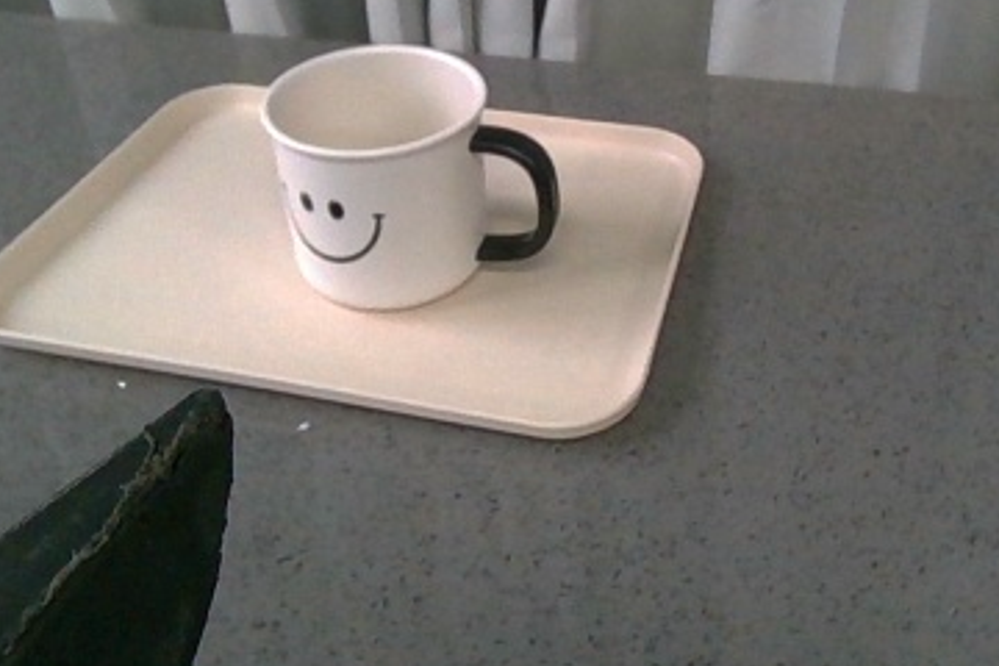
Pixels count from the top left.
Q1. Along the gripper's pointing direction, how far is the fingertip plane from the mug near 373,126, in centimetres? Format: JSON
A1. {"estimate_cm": 37.3}

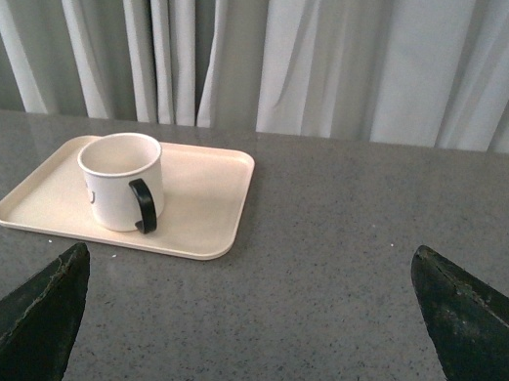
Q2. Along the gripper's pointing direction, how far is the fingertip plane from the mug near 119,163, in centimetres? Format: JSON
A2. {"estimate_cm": 35.4}

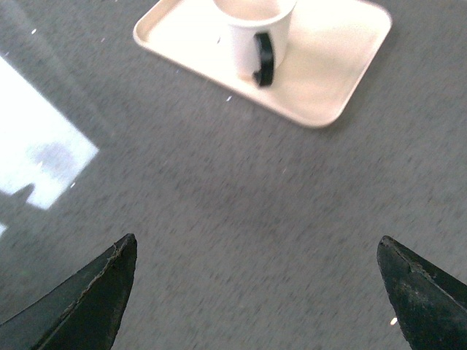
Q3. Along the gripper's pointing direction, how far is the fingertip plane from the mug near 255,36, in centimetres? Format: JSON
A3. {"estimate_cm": 25.6}

